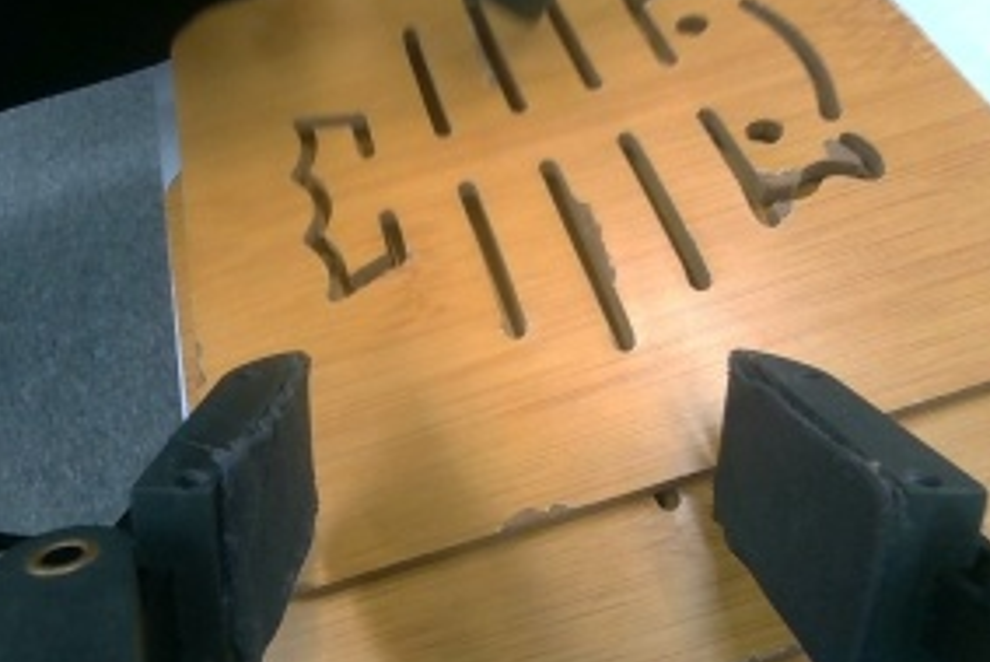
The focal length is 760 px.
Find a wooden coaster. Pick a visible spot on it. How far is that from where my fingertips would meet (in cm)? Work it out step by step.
Where the fingertips would meet: pixel (507, 400), depth ≈ 11.2 cm
Wooden coaster: pixel (515, 211), depth ≈ 13.1 cm
Forward = object depth - fingertip depth = 13.1 - 11.2 = 1.9 cm
Right of the fingertips ≈ 0.3 cm
Down from the fingertips ≈ -3.1 cm
Total distance = sqrt(forward^2 + right^2 + down^2) = sqrt(1.9^2 + 0.3^2 + (-3.1)^2) = 3.6 cm
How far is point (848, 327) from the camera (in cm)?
10.2
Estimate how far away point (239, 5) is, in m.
0.187
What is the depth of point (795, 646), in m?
0.092
